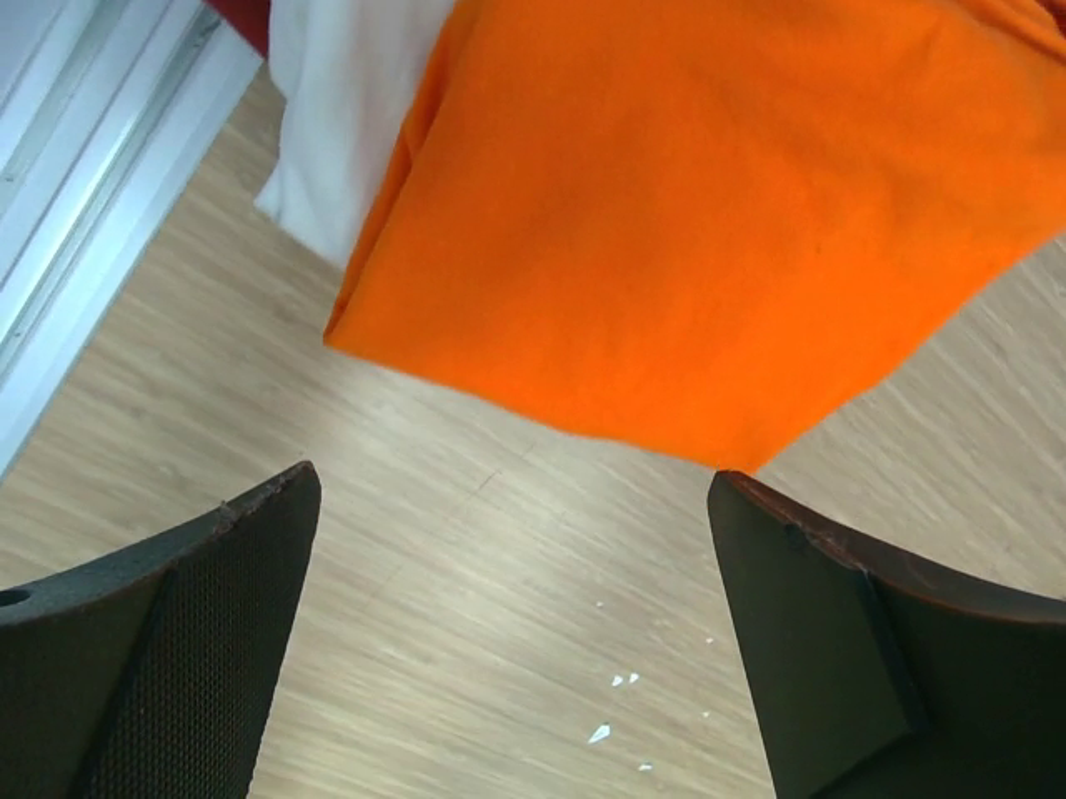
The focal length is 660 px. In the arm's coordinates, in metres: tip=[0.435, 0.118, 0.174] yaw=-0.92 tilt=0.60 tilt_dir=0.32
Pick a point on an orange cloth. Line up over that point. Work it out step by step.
Orange cloth: pixel (668, 225)
Spot straight below the gripper: (463, 372)
Error right in the picture ≈ 0.061 m
Error up in the picture ≈ 0.054 m
Picture right, in the arm's axes = (cos(yaw), sin(yaw)) = (cos(-0.92), sin(-0.92)) = (0.606, -0.796)
Picture up, in the arm's axes = (-sin(yaw), cos(yaw)) = (0.796, 0.606)
Move = error right × picture right + error up × picture up = 0.061 × (0.606, -0.796) + 0.054 × (0.796, 0.606) = (0.080, -0.016) m
Goal = tip + move = (0.435, 0.118) + (0.080, -0.016) = (0.515, 0.102) m
Length of the move = √(0.080² + (-0.016)²) = 0.082 m
Lined up before the move (within 0.02 m)? 0.082 ≥ 0.02, so no
